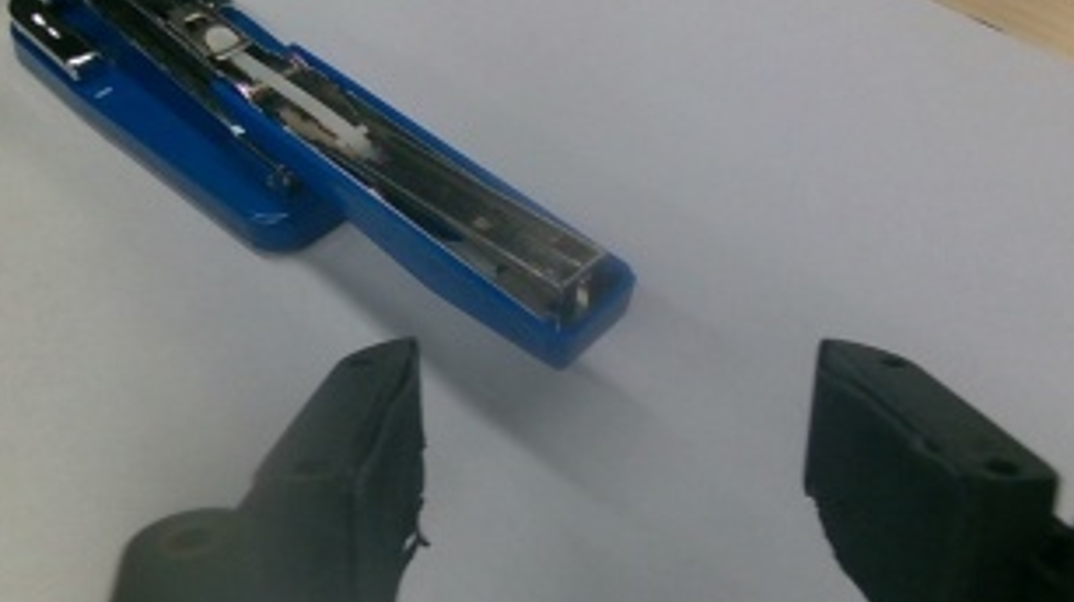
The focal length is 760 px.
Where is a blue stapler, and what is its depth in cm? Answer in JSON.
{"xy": [278, 145], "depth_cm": 17.9}
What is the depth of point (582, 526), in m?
0.157
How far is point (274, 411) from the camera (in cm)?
16.8
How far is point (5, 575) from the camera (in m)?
0.144
